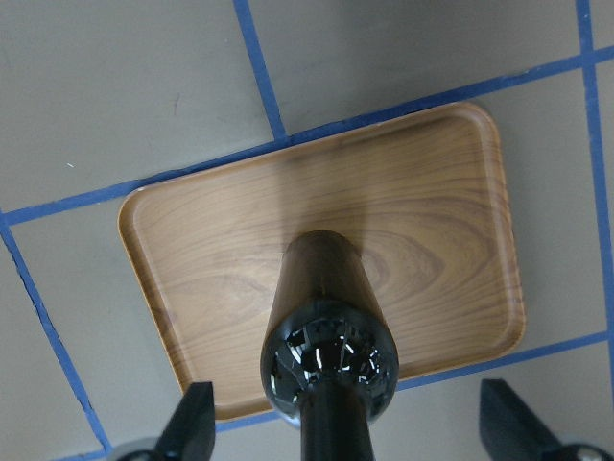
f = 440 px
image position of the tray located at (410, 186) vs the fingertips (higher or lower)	higher
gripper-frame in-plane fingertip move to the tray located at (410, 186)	right 67 millimeters, up 71 millimeters
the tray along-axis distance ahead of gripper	211 millimeters
